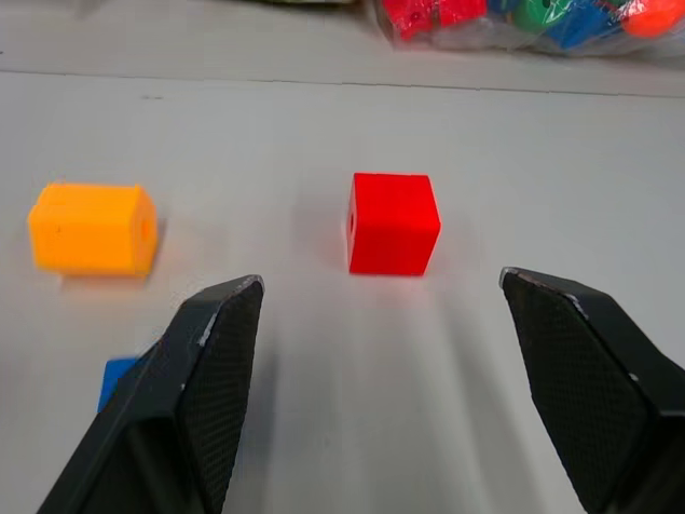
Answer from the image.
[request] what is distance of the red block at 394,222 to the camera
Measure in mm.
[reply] 149 mm.
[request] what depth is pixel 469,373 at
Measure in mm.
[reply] 145 mm.
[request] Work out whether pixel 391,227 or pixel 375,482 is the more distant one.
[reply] Pixel 391,227.
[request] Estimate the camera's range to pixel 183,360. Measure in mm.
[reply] 63 mm.
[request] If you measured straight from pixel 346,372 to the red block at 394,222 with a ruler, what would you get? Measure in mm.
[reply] 53 mm.
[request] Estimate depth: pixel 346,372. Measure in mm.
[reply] 141 mm.
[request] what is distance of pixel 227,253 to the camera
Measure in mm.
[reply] 170 mm.
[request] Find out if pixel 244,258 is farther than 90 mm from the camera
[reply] Yes.
